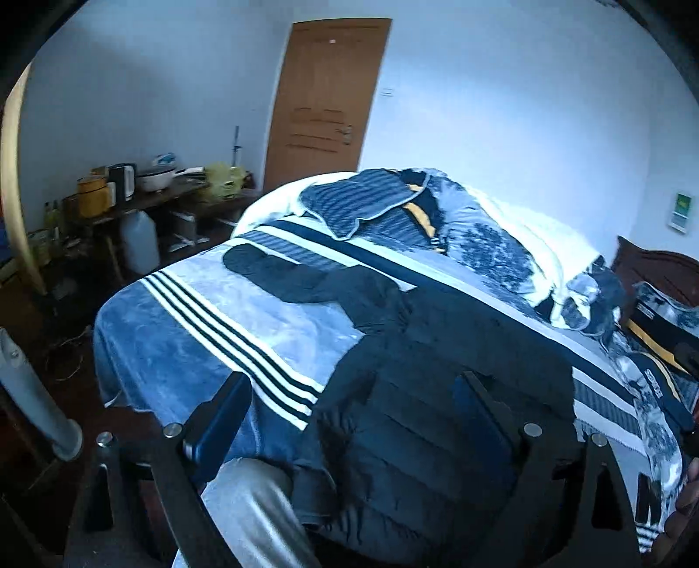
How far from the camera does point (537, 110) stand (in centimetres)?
123.4

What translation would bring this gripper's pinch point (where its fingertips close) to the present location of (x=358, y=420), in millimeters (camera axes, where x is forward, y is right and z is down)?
(219, 11, 135)

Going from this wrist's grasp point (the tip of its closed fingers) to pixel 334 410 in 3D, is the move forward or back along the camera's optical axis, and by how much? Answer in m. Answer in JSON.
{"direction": "forward", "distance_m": 0.220}

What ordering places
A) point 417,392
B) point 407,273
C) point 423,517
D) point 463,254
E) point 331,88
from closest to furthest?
point 423,517 → point 417,392 → point 407,273 → point 463,254 → point 331,88

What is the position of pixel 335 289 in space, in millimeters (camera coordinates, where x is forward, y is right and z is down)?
(584, -36, -22)

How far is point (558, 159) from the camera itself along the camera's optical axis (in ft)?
4.39

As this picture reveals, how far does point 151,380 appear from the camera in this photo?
1.160 feet

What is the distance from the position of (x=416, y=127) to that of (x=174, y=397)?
2.17m

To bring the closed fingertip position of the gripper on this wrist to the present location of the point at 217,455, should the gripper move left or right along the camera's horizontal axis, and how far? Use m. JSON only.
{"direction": "left", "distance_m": 0.045}

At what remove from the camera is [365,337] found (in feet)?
1.69

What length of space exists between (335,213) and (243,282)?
0.50 meters

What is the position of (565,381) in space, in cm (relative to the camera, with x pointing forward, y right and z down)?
(47.5, 52.7, 19.9)

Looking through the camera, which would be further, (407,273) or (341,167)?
(341,167)

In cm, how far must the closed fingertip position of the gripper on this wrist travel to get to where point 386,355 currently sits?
34.9

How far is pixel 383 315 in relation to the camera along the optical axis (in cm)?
55.1

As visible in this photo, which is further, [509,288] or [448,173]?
[448,173]

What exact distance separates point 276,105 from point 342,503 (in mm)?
2856

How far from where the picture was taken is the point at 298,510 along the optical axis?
0.687ft

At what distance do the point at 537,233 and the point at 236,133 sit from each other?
7.457 feet

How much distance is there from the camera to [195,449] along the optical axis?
0.06 metres

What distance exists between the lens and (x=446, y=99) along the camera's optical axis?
1.50 metres

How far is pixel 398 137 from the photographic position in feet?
5.90

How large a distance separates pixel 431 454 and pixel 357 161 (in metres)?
2.20

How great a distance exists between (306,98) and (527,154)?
1927mm

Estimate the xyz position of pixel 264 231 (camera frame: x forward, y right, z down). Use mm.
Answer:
(915, -317, -251)

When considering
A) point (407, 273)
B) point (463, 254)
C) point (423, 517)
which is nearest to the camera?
point (423, 517)

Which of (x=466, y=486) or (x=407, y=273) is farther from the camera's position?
(x=407, y=273)
